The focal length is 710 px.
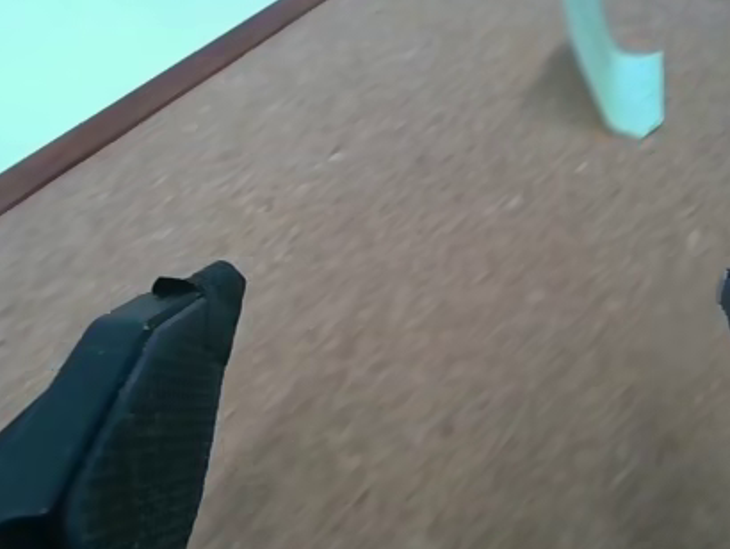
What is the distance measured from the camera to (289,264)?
195 millimetres

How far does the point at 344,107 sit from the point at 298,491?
14.2 centimetres

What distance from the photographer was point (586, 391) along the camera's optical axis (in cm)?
15.2

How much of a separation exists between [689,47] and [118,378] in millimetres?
239

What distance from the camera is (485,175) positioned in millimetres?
208

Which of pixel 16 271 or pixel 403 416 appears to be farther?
pixel 16 271

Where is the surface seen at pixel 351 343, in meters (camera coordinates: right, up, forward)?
(-0.003, -0.016, 0.173)

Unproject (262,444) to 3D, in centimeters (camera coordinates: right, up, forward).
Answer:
(-2.2, -3.7, 15.7)

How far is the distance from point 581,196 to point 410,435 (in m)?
0.088

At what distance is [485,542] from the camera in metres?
0.134

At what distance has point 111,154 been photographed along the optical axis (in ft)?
0.813

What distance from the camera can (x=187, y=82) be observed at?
0.272m

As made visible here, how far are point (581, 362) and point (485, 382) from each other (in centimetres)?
2.2

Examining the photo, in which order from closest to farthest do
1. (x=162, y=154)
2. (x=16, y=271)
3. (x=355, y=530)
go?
(x=355, y=530) < (x=16, y=271) < (x=162, y=154)

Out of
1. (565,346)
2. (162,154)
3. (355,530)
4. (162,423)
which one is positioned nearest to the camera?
(162,423)

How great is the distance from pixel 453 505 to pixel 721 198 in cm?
11.4

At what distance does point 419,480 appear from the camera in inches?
5.73

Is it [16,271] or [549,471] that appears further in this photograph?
[16,271]

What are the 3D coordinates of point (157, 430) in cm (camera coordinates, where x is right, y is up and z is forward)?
(-2.1, -1.6, 7.6)

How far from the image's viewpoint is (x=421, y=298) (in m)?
0.179

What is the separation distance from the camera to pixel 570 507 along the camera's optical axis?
0.446ft

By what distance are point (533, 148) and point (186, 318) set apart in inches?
6.03

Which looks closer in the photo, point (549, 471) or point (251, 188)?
point (549, 471)
